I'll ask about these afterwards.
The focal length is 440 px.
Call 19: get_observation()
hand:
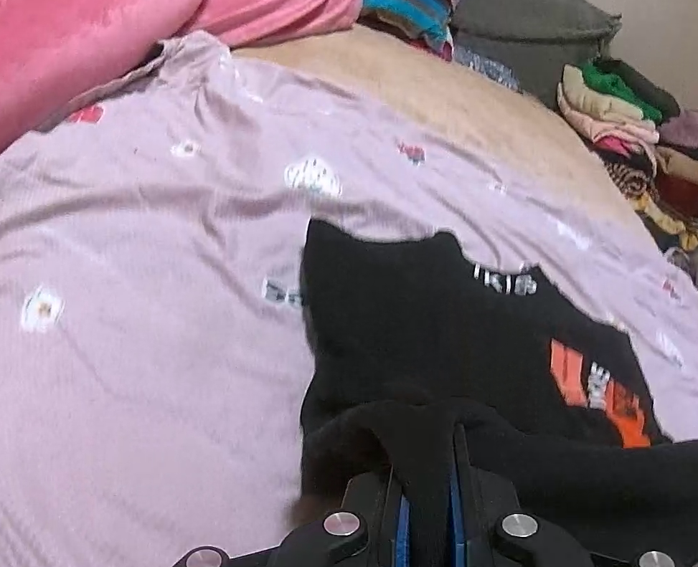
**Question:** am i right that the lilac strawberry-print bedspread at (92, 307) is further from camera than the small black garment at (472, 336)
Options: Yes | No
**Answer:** No

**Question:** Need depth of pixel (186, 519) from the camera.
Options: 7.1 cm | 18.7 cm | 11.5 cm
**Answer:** 18.7 cm

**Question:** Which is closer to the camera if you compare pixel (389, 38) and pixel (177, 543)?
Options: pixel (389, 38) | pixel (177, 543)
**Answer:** pixel (177, 543)

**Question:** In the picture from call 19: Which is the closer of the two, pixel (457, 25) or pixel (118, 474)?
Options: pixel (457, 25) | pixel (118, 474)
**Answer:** pixel (118, 474)

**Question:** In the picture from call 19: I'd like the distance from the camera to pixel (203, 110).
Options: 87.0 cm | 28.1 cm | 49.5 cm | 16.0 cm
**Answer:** 49.5 cm

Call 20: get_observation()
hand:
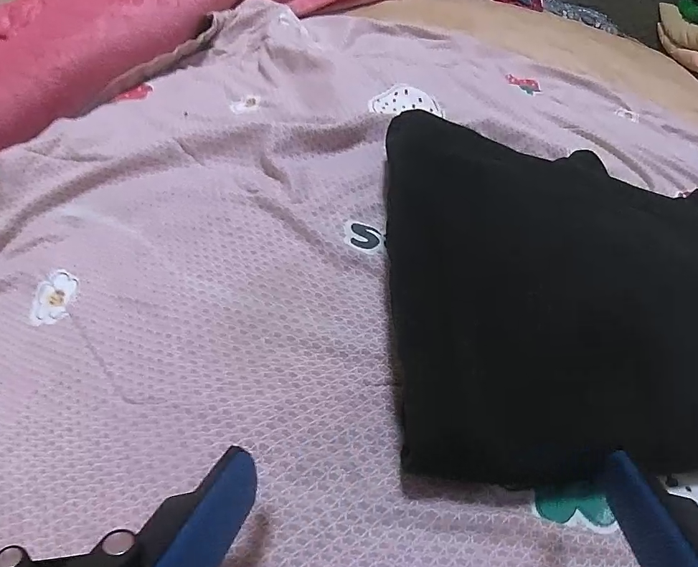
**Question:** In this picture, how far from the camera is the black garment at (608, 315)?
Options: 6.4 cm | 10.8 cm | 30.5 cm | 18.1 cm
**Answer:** 18.1 cm

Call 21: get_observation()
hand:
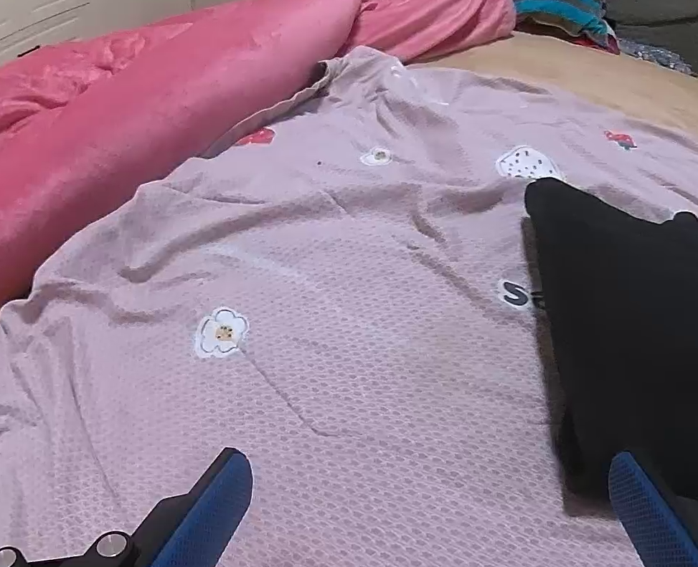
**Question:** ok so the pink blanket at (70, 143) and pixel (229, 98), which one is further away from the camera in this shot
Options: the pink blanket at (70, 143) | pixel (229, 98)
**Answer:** pixel (229, 98)

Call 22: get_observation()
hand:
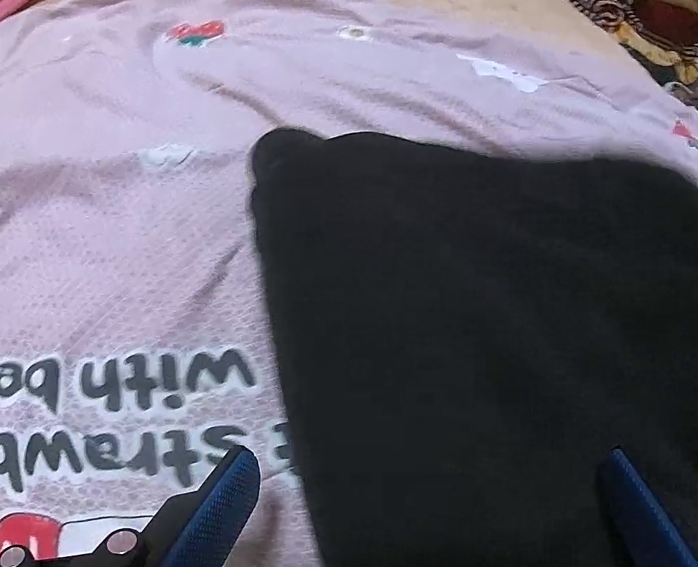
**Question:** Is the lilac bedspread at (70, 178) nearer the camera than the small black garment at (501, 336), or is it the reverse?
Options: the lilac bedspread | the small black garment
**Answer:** the small black garment

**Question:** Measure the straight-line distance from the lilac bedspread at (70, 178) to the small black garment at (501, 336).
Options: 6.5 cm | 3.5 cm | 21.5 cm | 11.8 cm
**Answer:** 21.5 cm

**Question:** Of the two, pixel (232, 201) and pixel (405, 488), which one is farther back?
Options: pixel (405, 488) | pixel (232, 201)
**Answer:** pixel (232, 201)

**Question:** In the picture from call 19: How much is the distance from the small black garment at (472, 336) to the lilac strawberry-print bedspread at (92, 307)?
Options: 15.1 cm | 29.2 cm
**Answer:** 29.2 cm

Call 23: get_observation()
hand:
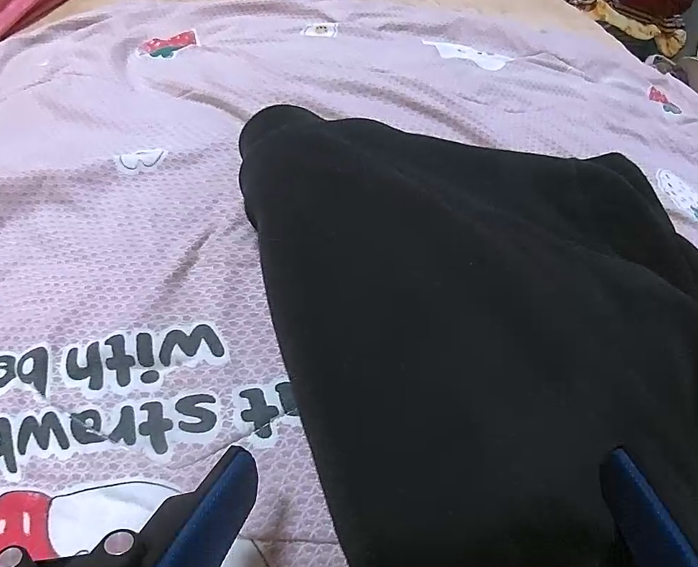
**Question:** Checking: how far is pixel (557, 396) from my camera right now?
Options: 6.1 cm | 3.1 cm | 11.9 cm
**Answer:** 11.9 cm

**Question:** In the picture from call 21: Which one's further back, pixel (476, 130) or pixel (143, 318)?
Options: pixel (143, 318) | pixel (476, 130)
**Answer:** pixel (476, 130)

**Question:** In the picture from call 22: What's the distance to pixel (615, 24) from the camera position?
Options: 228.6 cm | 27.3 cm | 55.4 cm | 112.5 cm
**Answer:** 112.5 cm

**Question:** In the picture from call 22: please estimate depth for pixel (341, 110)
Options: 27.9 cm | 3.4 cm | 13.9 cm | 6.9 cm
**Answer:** 27.9 cm

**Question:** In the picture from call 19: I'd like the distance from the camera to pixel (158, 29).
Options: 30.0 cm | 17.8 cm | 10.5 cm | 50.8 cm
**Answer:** 50.8 cm

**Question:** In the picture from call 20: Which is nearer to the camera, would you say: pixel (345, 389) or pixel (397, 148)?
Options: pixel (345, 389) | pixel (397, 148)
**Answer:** pixel (345, 389)

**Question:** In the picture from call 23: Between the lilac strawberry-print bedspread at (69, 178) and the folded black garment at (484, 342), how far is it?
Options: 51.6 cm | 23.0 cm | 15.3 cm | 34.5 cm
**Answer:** 23.0 cm

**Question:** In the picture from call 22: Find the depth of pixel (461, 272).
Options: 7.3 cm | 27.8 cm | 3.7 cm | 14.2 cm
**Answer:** 14.2 cm

